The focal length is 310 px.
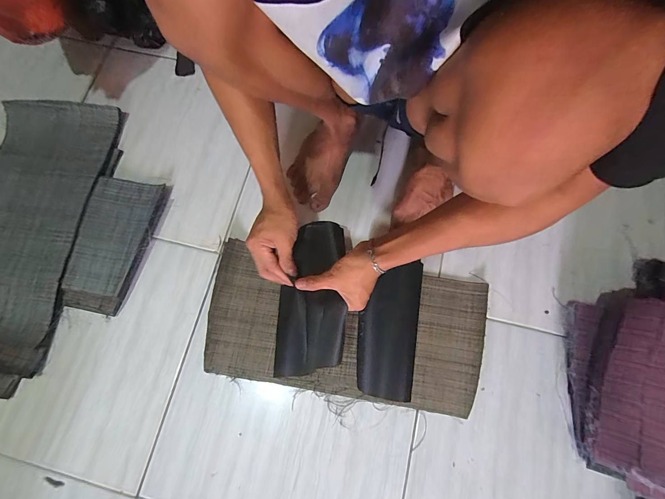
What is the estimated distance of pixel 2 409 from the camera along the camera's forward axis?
0.527 metres

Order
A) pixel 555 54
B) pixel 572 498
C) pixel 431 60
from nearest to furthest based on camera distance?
pixel 555 54, pixel 431 60, pixel 572 498

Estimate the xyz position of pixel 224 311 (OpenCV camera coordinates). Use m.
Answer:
(-0.186, 0.107, 0.541)

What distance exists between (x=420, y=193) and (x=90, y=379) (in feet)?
2.136

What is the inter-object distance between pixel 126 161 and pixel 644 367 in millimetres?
932

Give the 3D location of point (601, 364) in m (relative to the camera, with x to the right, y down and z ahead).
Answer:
(0.399, 0.170, 0.465)

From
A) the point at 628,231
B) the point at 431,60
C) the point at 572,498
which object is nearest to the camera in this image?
the point at 431,60

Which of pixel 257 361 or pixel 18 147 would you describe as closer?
pixel 257 361

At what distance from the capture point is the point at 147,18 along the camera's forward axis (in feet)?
2.268

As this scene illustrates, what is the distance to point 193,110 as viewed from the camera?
675mm

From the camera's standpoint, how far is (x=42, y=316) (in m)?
0.550

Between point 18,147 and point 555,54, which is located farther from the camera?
point 18,147

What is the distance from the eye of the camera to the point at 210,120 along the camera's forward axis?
0.662m

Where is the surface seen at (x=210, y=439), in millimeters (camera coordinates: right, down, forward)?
(-196, 305, 504)

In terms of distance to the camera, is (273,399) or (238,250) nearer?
(273,399)

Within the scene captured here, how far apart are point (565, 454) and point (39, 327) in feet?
2.950

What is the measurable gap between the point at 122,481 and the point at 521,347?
2.237 feet

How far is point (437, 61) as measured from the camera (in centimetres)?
23.8

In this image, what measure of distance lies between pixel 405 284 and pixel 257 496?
1.319 feet

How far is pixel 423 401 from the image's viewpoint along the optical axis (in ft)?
1.678

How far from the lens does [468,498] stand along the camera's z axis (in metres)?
0.479

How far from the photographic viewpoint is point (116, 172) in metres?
0.631

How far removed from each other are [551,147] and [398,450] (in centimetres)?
50.1
